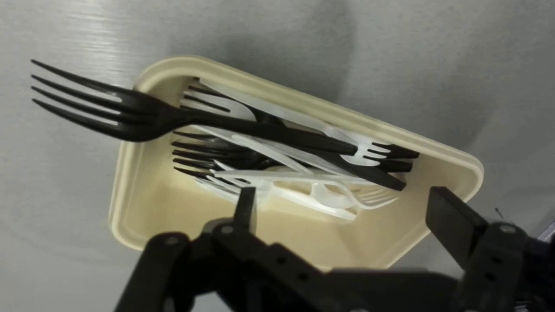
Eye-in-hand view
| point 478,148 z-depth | 256 millimetres. |
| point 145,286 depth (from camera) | 88 millimetres. |
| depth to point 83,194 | 250 millimetres. |
